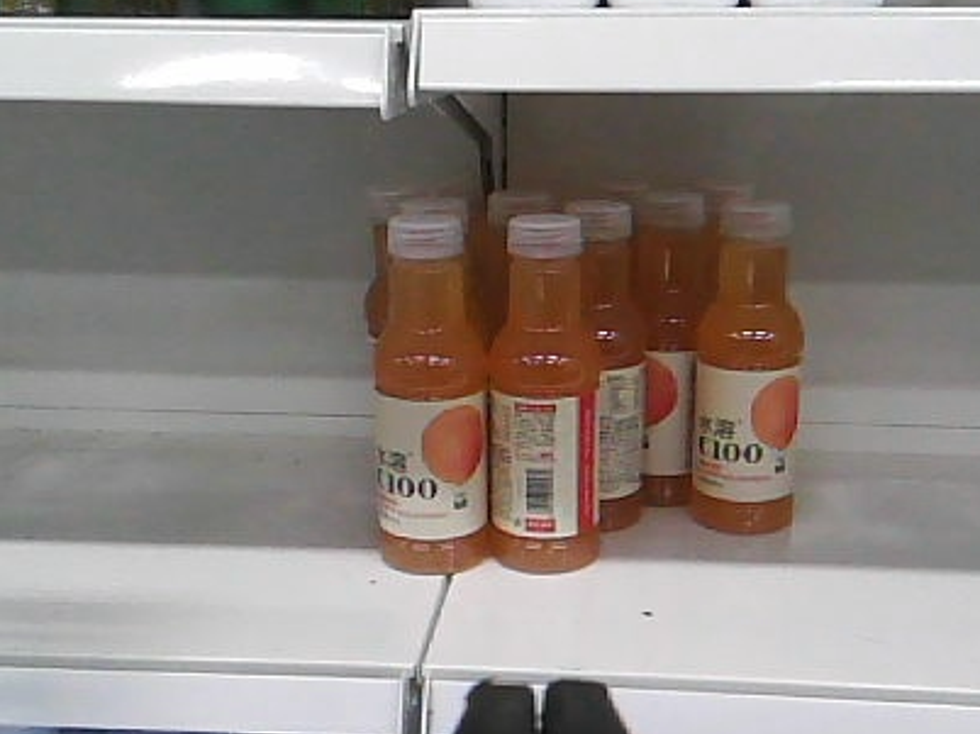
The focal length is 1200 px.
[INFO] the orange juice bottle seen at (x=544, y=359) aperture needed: 2.2 inches
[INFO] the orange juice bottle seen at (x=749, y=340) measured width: 2.3 inches
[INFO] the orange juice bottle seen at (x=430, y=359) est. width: 2.2 inches
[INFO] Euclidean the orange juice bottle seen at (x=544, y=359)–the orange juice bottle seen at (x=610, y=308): 2.6 inches
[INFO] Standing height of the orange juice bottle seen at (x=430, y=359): 7.5 inches
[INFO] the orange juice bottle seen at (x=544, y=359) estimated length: 7.8 inches
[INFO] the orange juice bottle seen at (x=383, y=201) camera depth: 30.7 inches
